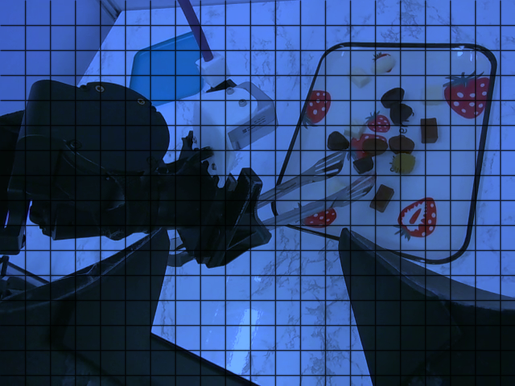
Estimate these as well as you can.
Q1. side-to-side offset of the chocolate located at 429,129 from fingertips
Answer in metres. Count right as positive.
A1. 0.253

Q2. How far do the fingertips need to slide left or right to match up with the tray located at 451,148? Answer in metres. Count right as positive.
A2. 0.280

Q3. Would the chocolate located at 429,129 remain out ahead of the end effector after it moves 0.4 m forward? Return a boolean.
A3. false

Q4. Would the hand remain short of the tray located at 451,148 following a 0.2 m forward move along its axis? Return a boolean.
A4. true

